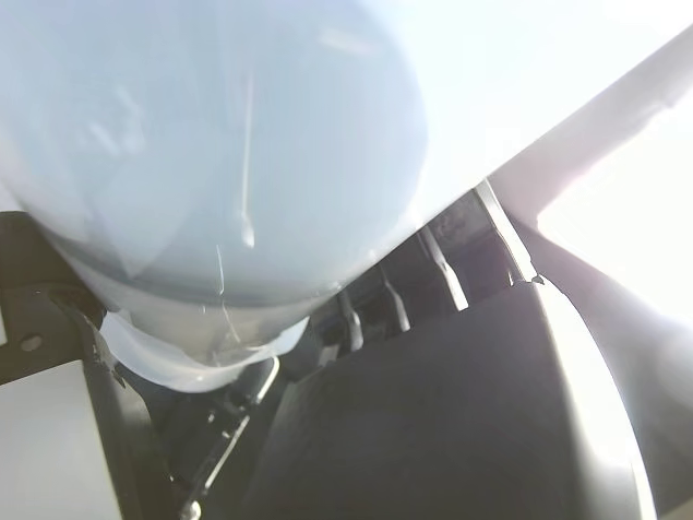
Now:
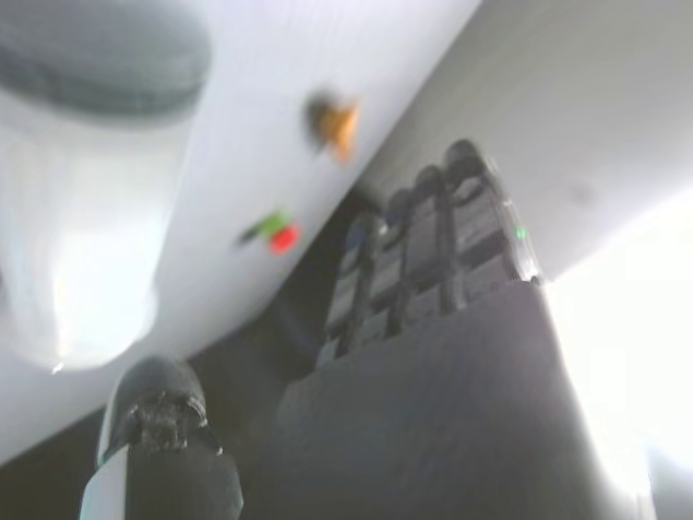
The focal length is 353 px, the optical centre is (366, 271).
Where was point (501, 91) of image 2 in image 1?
out of view
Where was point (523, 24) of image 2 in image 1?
out of view
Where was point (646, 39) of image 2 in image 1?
out of view
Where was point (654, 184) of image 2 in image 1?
out of view
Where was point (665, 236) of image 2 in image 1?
out of view
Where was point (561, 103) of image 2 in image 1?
out of view
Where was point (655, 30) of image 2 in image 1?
out of view
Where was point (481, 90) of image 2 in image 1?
out of view
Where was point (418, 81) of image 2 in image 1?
out of view
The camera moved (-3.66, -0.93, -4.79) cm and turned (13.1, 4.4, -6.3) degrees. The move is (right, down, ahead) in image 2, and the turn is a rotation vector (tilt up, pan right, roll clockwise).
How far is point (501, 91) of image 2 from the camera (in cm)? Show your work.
Match in image 1: out of view, so can't triangulate
Depth ≈ 42.8 cm
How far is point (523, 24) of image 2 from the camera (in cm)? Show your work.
Match in image 1: out of view, so can't triangulate
Depth ≈ 37.7 cm
